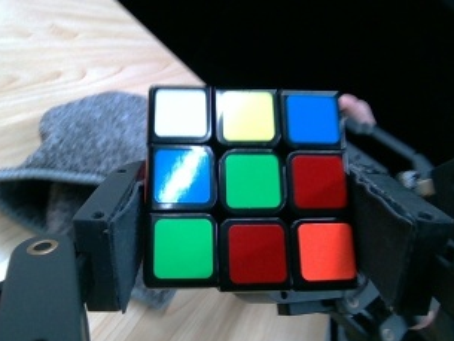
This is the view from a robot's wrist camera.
**Question:** Because of the grey knitted cloth near 91,128, which side of the frame is the risky lane, right or left?
**Answer:** left

**Question:** Which side of centre, left or right, is the only one the grey knitted cloth near 91,128 is absent from?
**Answer:** right

